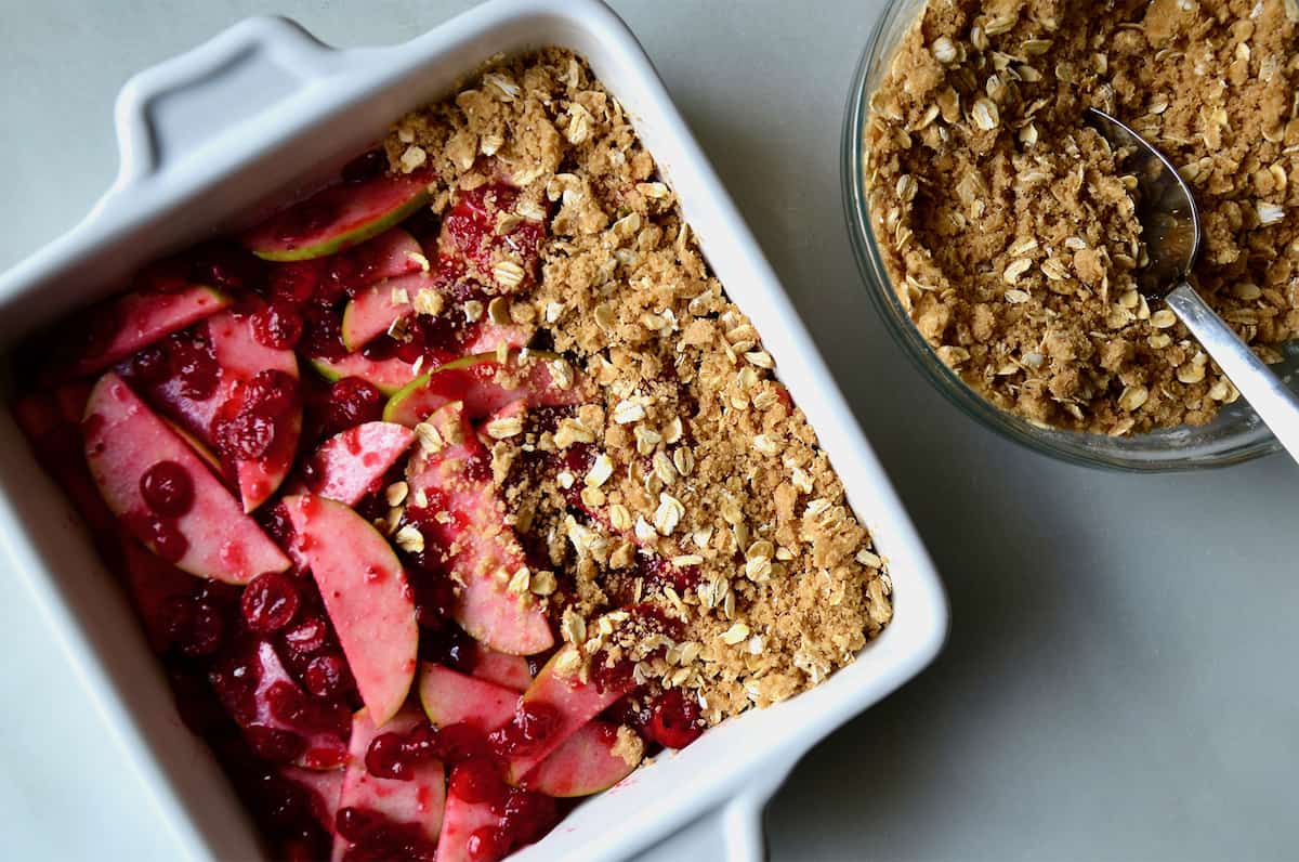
(1) Camera-to-dish corner handle at (210, 91) range?
Solution: around 361 mm
(2) Quick one: is the apple slice with green skin at (473, 537) under 10 mm wide? (yes/no)
Solution: no
(3) What's your best estimate of how long the dish corner handle at (210, 91) is?
Solution: around 77 mm
(4) how long the apple slice with green skin at (473, 537) is?
Solution: around 75 mm
